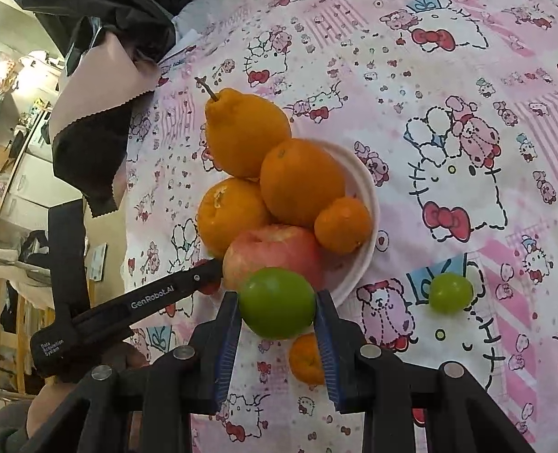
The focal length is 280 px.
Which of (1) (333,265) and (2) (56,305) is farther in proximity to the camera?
(1) (333,265)

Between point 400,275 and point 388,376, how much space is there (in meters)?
0.16

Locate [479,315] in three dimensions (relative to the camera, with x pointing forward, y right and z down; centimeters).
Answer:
(16.1, 14.9, 6.6)

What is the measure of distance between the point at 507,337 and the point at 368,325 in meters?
0.12

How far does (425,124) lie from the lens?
233 mm

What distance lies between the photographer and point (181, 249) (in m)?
0.37

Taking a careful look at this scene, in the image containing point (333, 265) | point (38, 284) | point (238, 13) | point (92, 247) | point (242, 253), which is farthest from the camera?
point (92, 247)

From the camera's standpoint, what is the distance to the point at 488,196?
182 millimetres

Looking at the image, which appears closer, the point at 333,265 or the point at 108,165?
the point at 333,265

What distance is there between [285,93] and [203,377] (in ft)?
1.18

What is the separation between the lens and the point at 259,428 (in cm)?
21.7

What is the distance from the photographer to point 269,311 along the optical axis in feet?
0.38

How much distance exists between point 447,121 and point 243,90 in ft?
1.03

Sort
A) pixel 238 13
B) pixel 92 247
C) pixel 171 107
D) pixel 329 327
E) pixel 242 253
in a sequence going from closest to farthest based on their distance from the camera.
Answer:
pixel 329 327 < pixel 242 253 < pixel 171 107 < pixel 238 13 < pixel 92 247

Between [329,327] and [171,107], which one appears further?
[171,107]

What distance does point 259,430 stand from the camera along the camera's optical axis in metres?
0.22

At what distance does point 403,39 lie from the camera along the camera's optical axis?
0.849 ft

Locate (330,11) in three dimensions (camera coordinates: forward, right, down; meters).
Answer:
(0.350, 0.084, -0.349)

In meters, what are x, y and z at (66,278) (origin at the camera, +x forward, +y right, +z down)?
(0.139, -0.134, 0.033)

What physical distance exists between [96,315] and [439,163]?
28.5 centimetres

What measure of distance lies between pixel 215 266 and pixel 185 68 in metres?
0.51

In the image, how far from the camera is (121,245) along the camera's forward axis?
147.3 centimetres

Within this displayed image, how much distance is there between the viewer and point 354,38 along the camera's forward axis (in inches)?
12.10
